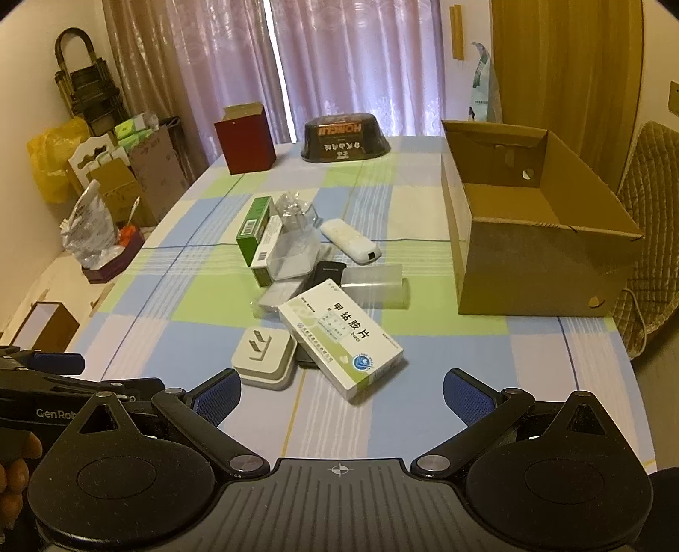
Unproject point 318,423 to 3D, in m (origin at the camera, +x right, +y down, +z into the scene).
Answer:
(-0.020, 0.138, 0.278)

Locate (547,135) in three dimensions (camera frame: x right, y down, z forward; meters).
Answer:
(0.375, -0.262, 0.453)

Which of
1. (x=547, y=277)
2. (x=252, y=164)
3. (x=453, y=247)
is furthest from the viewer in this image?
(x=252, y=164)

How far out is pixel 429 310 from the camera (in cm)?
36.1

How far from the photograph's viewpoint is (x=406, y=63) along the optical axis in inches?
50.28

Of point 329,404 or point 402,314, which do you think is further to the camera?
point 402,314

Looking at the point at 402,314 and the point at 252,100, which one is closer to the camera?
the point at 402,314

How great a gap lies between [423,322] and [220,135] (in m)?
0.61

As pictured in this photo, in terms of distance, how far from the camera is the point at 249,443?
268mm

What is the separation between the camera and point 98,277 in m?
0.97

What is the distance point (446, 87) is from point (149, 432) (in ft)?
5.29

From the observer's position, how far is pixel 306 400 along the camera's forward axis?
0.30m

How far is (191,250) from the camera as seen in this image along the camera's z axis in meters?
0.53

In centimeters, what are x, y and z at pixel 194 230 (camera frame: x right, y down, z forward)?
(-28.2, -9.2, 57.6)

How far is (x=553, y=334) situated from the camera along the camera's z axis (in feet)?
1.00

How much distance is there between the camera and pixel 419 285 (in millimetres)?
395

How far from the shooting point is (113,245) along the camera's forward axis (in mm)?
1043

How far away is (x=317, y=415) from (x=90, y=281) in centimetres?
120.1

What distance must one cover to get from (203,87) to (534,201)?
5.577 feet

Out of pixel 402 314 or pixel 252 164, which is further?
pixel 252 164

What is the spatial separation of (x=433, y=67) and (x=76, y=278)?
1893mm

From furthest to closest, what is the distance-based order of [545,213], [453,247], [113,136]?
1. [113,136]
2. [545,213]
3. [453,247]

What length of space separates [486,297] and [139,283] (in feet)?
1.76
